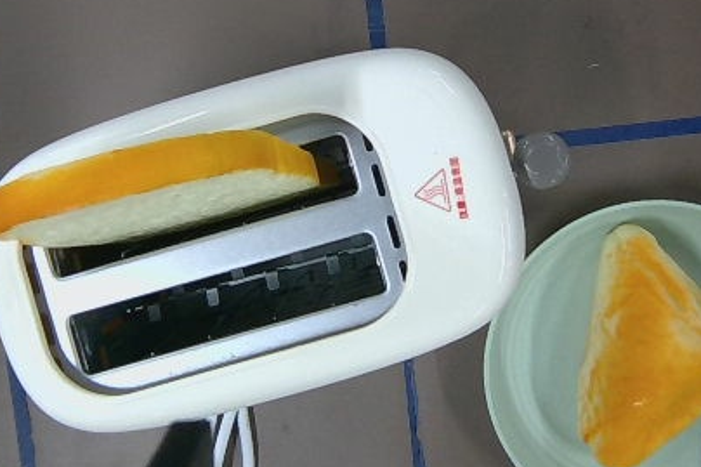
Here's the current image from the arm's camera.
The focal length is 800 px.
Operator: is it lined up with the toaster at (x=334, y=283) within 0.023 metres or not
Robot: no
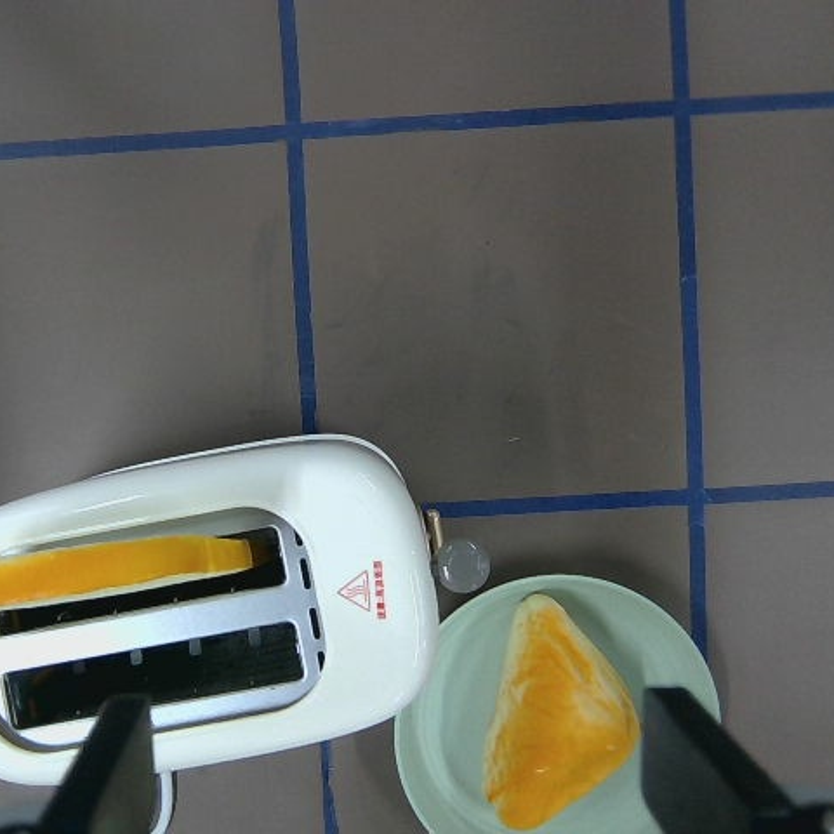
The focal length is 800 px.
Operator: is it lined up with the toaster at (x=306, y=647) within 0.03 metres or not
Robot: no
